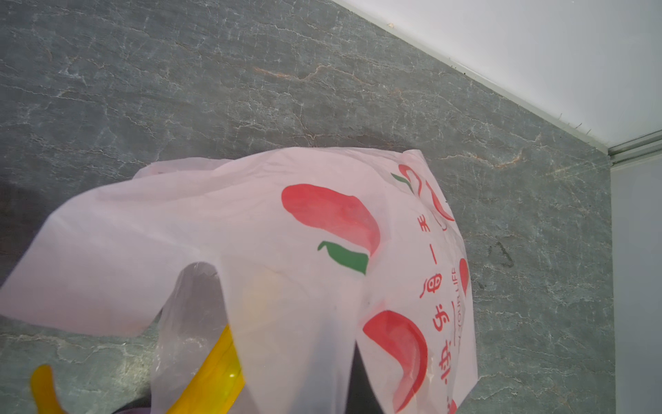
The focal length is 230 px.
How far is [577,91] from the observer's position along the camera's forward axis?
439 millimetres

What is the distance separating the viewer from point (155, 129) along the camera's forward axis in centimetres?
30.4

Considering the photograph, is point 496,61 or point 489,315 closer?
point 489,315

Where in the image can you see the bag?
[286,233]

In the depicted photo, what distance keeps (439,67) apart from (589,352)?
20.05 inches

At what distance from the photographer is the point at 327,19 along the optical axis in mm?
407

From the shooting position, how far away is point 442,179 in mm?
381

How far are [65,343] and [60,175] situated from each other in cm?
17.2

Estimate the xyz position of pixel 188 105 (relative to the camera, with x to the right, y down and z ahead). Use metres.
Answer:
(-0.202, -0.123, 0.321)

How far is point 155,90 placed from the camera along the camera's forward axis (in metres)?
0.315

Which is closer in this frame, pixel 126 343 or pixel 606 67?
pixel 126 343

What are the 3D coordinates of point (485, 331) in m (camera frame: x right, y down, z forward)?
(0.219, 0.179, 0.337)

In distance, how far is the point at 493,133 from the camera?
429 millimetres

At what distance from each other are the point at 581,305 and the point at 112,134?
0.734 metres

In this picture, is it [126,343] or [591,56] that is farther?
[591,56]

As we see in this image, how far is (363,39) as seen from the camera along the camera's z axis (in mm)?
413

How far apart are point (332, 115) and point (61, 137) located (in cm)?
34.1

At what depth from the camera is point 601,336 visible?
37.9 centimetres
